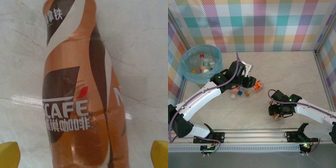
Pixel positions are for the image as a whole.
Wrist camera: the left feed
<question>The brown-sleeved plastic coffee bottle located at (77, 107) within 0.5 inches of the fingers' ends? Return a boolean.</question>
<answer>False</answer>
